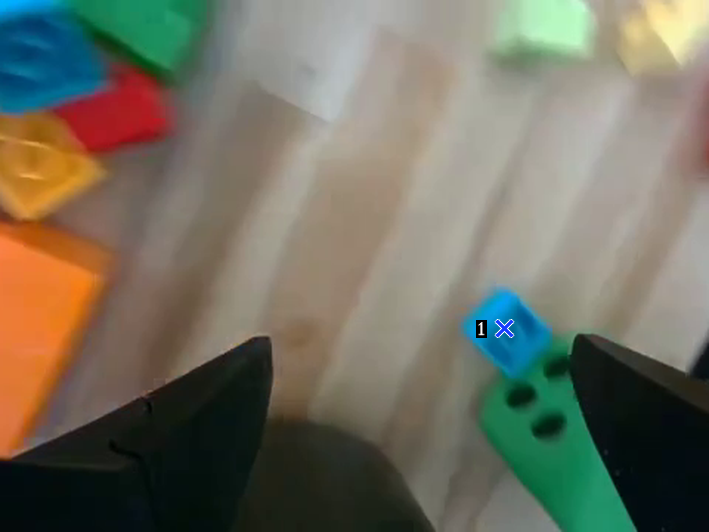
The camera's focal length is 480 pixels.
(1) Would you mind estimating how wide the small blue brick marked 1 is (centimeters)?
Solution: 4.1 cm
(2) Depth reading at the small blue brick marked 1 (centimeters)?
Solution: 24.3 cm
